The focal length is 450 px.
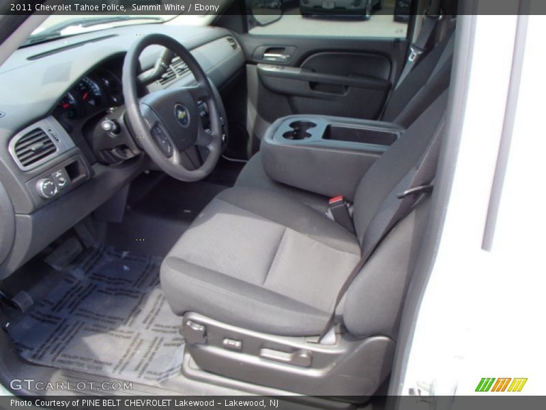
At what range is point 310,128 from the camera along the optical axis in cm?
172

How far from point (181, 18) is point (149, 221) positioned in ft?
3.57

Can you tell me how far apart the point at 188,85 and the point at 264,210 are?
2.13 feet

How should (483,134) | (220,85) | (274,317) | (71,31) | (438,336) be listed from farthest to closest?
(220,85) > (71,31) > (274,317) > (438,336) > (483,134)

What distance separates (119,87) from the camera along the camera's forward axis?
148 cm

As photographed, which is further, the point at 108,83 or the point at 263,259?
the point at 108,83

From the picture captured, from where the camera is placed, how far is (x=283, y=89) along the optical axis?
94.8 inches

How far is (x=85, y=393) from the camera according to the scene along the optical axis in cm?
133

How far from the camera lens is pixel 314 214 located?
1.41 m

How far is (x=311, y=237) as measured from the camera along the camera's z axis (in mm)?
1295

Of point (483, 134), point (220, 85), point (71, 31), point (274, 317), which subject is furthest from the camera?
point (220, 85)

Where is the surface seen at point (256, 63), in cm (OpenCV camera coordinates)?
(-9, -76, 246)

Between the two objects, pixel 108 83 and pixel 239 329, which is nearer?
pixel 239 329

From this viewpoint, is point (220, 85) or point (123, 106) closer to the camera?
point (123, 106)

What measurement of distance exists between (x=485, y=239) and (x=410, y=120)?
112 centimetres

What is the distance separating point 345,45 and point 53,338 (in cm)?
182

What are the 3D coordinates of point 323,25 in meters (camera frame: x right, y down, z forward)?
(0.26, -0.93, 2.36)

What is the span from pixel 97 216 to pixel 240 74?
1111 mm

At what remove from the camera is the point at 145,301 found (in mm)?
1649

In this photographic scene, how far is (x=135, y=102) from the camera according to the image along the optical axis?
1.19 metres

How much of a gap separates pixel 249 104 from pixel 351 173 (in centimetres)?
121

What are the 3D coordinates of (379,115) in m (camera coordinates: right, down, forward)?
(0.54, -0.46, 2.31)

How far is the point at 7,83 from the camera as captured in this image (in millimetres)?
1207
